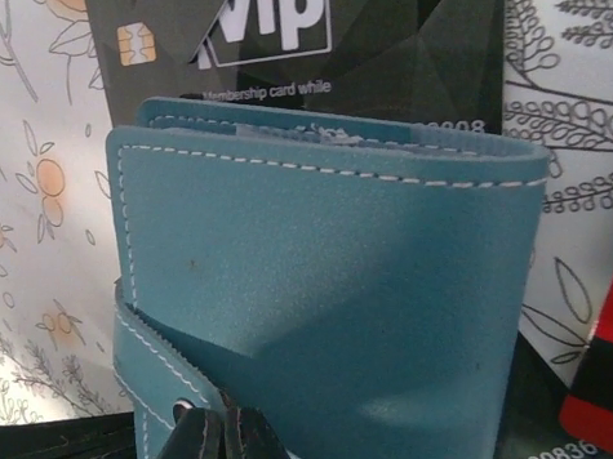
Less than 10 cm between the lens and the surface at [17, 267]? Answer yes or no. No
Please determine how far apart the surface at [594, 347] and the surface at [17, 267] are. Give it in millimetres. ~160 mm
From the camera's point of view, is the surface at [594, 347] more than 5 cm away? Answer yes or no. Yes
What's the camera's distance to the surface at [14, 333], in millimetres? The depth is 182 mm.
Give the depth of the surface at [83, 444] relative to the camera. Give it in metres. The camera is 0.125 m from the surface at [83, 444].
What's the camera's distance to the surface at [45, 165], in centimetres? Estimated at 14.8 cm.
